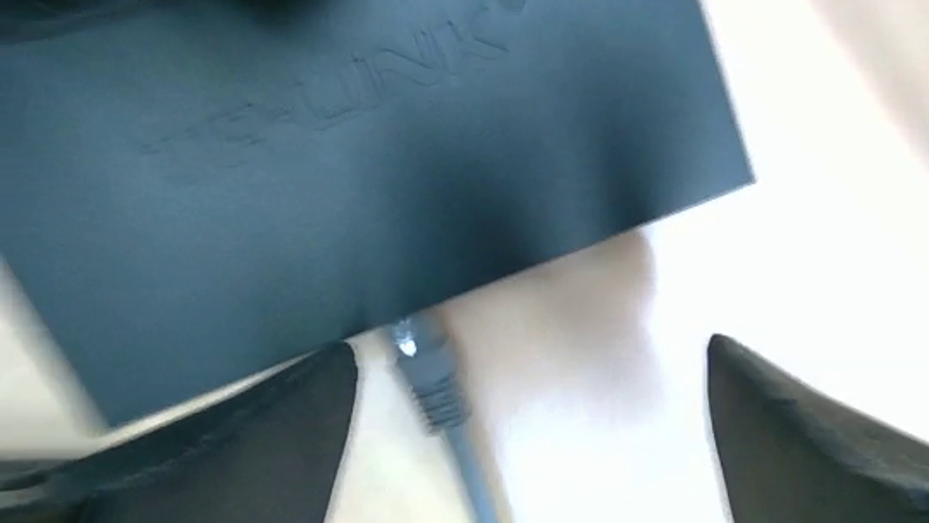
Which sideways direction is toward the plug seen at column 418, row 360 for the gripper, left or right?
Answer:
left
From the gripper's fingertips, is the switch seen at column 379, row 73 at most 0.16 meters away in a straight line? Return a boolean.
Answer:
true
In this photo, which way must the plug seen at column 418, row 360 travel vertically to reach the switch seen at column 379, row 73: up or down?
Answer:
up
